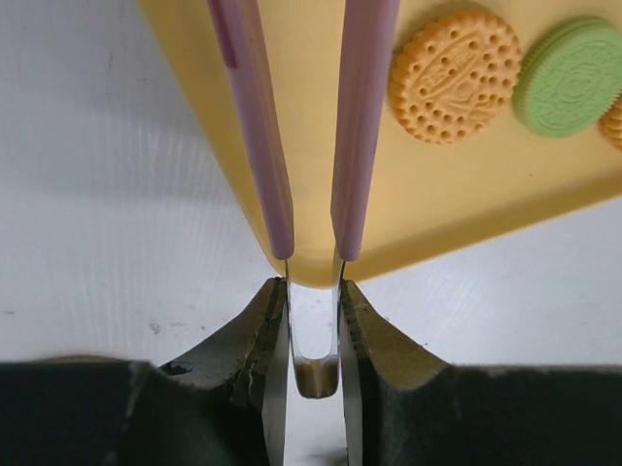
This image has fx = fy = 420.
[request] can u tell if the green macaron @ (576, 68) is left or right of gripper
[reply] The lateral correction needed for the green macaron @ (576, 68) is to the right.
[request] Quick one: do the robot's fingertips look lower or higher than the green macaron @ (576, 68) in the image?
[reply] The robot's fingertips are lower in the image.
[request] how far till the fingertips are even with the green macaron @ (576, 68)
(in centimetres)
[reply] Looking down the gripper's axis, the fingertips are behind the green macaron @ (576, 68) by 7.0 cm.
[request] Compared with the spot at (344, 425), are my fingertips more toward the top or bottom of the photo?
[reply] The fingertips are closer to the top edge than the spot at (344, 425).
